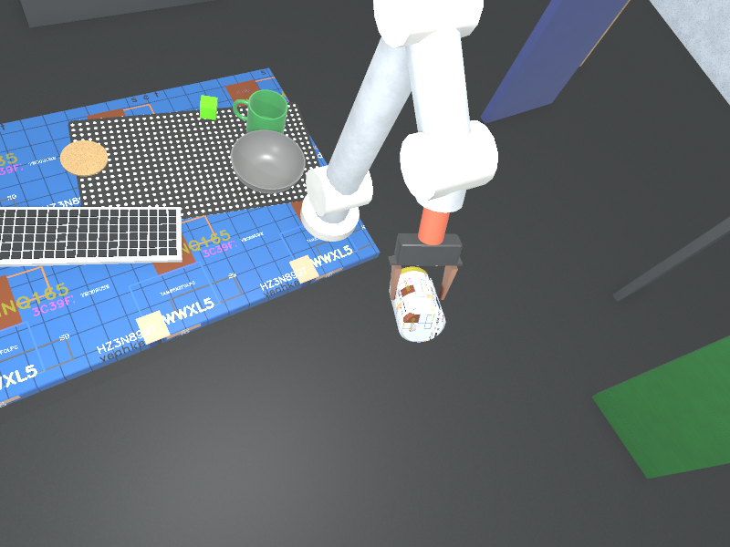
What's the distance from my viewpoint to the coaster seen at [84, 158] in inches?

Approx. 47.7 inches.

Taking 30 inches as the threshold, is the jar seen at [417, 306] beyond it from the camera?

Yes.

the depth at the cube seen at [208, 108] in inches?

Approx. 51.7 inches.

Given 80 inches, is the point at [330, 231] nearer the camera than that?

Yes.

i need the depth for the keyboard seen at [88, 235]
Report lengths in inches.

Approx. 44.2 inches.

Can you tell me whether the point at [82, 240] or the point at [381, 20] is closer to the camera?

The point at [381, 20].

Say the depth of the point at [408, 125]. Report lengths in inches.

Approx. 97.4 inches.

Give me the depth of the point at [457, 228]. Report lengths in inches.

Approx. 89.7 inches.

